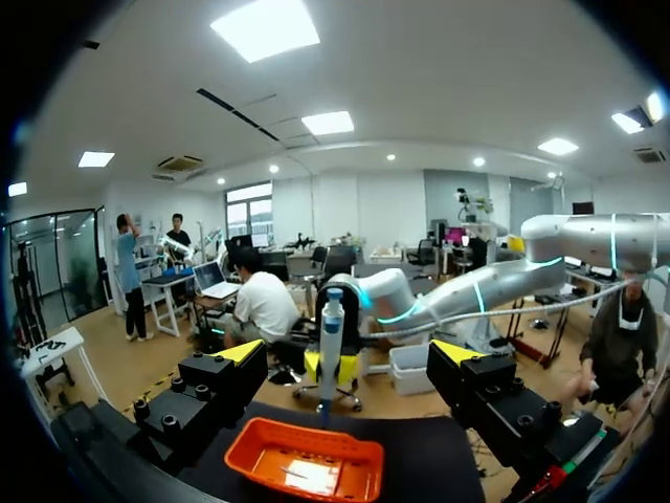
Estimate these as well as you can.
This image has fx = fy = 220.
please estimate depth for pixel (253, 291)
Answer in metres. 1.489 m
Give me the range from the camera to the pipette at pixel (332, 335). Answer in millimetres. 233 mm
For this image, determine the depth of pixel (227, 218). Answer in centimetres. 555.1 cm
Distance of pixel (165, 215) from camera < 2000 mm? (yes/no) no
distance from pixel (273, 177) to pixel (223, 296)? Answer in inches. 161.2 in
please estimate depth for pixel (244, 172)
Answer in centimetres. 402.6 cm
